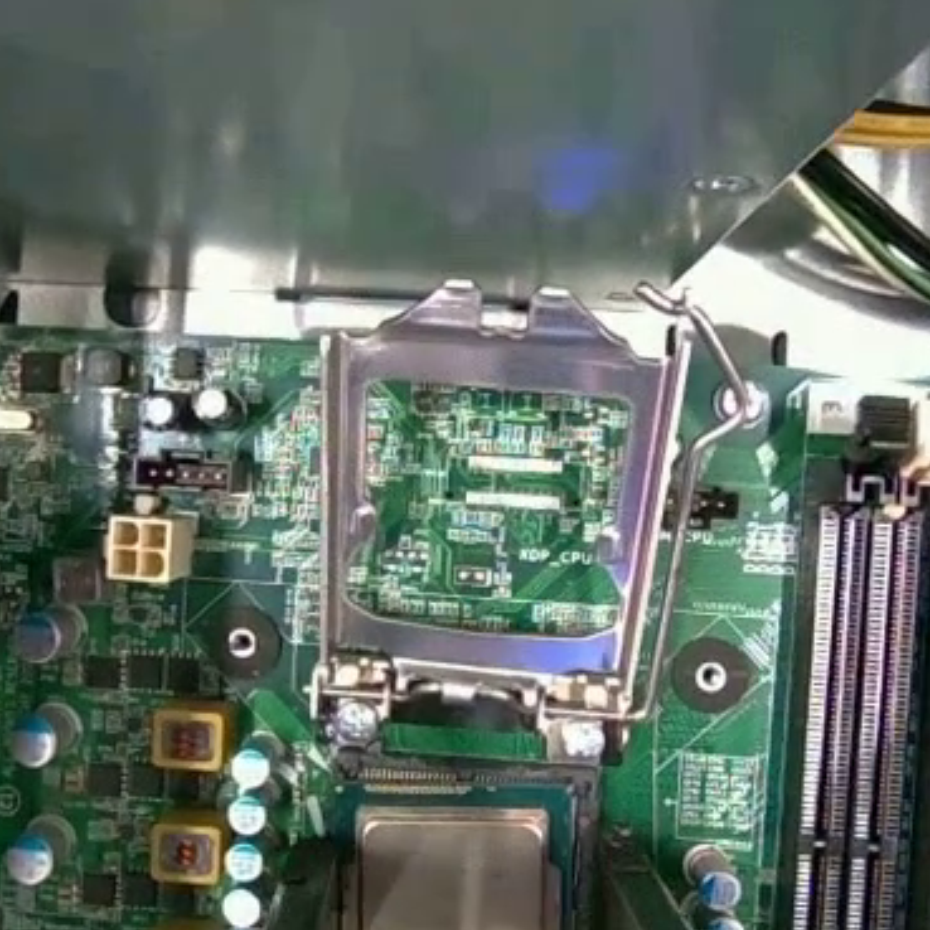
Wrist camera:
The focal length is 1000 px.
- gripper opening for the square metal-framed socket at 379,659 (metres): 0.05
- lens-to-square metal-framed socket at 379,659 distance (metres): 0.16
